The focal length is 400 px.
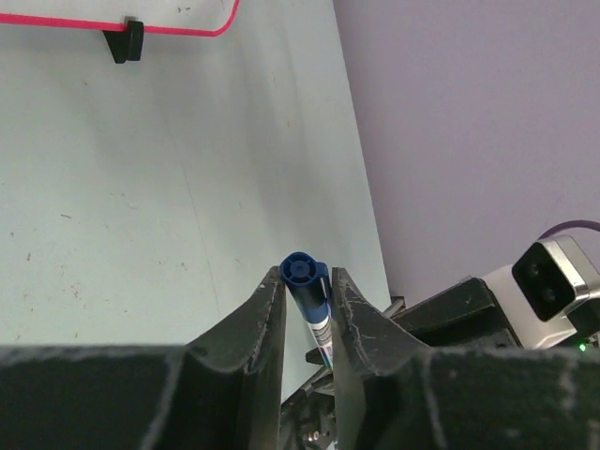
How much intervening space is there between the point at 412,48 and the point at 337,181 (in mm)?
285

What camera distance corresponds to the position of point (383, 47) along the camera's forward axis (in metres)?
0.735

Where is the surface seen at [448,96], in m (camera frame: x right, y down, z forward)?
(0.258, -0.223, 0.687)

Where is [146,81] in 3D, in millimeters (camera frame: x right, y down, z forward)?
(-138, -130, 367)

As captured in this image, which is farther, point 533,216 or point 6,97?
point 533,216

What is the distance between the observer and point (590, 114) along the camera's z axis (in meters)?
0.581

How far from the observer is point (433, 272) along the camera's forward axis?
74.9 centimetres

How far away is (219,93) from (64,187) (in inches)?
8.19

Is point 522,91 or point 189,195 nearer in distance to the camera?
point 189,195

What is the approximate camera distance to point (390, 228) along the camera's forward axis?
781 millimetres

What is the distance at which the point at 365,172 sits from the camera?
751 millimetres

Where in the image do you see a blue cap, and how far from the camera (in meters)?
(306, 272), 0.137 meters

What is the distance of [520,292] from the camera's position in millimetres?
253

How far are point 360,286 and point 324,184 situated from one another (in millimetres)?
184

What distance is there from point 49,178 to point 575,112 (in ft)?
2.231

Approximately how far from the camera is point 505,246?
2.212 ft

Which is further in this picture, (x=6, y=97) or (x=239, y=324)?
(x=6, y=97)

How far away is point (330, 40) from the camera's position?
703 millimetres
